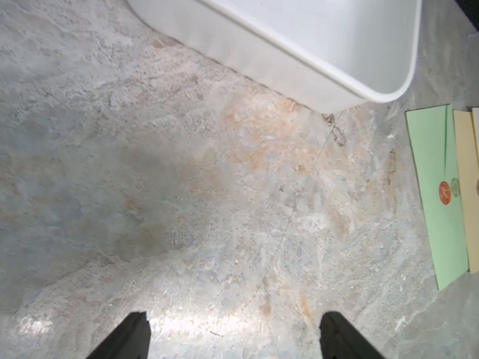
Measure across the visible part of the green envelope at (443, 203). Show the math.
Physical size ≈ 21.8 cm
Edges: (428, 108), (456, 278)
Size in pixels = sqrt((456 - 428)^2 + (278 - 108)^2) = 172 px
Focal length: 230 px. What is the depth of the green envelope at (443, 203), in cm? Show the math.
Depth = focal length * physical size / size in pixels = 230 * 21.8 / 172 = 29.2 cm
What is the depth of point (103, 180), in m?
0.156
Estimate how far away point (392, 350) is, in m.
0.258
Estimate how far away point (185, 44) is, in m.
0.177
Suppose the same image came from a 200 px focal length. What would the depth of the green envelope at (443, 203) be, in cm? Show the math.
Depth = focal length * physical size / size in pixels = 200 * 21.8 / 172 = 25.3 cm
